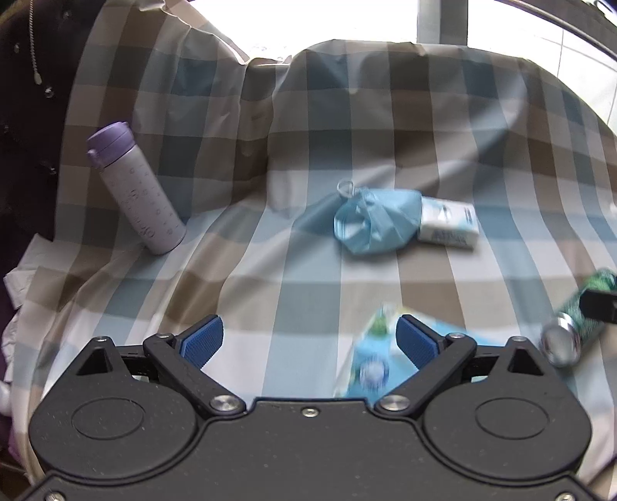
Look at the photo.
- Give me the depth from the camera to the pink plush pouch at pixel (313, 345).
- I'd need a view that shows the pink plush pouch, and this one doesn't.
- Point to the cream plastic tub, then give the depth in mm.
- The camera can't see the cream plastic tub from here.
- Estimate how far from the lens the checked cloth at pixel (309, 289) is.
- approximately 292mm
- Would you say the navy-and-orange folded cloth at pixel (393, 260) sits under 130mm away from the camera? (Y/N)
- I can't answer that: there isn't a navy-and-orange folded cloth in the photo.
